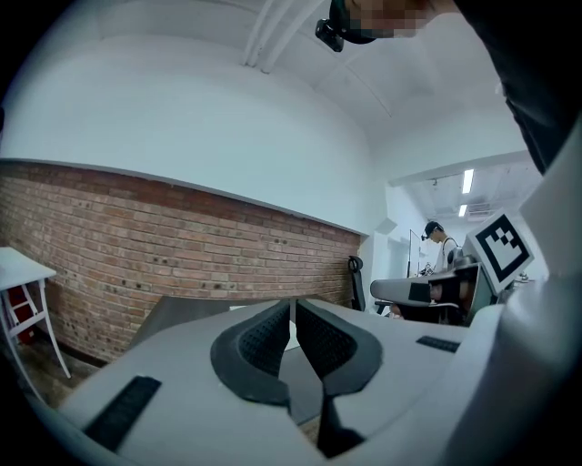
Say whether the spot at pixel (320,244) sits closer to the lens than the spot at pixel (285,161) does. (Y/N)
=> N
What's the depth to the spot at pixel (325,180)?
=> about 116.9 cm
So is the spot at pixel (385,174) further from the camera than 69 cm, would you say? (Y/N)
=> Y
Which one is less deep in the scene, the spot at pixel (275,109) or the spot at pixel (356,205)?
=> the spot at pixel (275,109)
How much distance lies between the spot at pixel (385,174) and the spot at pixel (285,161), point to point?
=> about 144.8 cm
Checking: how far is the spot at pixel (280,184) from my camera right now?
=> about 92.5 cm
